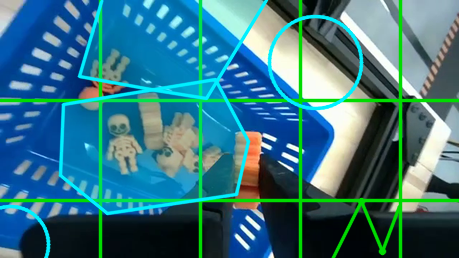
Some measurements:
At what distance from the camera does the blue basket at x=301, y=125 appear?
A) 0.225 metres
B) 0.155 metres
B
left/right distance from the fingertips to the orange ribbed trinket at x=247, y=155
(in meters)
left: 0.003 metres
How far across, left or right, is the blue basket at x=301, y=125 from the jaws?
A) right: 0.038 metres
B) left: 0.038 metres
A
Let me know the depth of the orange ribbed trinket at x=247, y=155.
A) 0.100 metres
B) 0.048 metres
A
